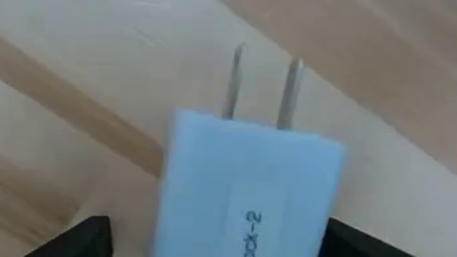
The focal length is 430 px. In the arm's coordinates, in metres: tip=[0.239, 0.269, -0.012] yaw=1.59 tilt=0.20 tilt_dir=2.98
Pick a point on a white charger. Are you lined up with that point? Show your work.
White charger: pixel (252, 173)
Where the gripper would land: (214, 234)
Error right in the picture ≈ 0.003 m
Error up in the picture ≈ 0.020 m
Picture right, in the arm's axes = (cos(yaw), sin(yaw)) = (cos(1.59), sin(1.59)) = (-0.019, 1.000)
Picture up, in the arm's axes = (-sin(yaw), cos(yaw)) = (-1.000, -0.019)
Move = error right * picture right + error up * picture up = 0.003 * (-0.019, 1.000) + 0.020 * (-1.000, -0.019) = (-0.020, 0.003) m
Target = tip + move = (0.239, 0.269) + (-0.020, 0.003) = (0.219, 0.272) m
Length of the move = sqrt((-0.020)^2 + 0.003^2) = 0.02022 m
Lined up (within 0.02 m)? 0.02022 >= 0.02, so no
